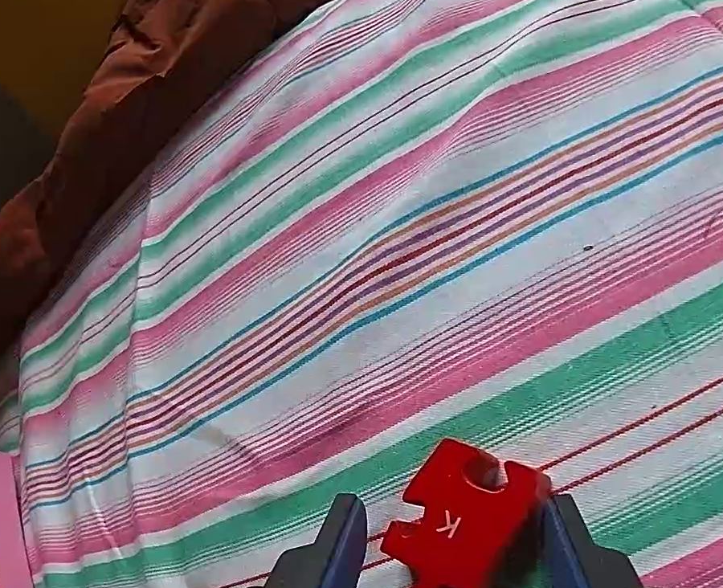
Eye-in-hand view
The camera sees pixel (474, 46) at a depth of 21.7 cm.
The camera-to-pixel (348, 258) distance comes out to 19.3 cm.
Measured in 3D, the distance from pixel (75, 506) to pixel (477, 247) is 26.3 cm.
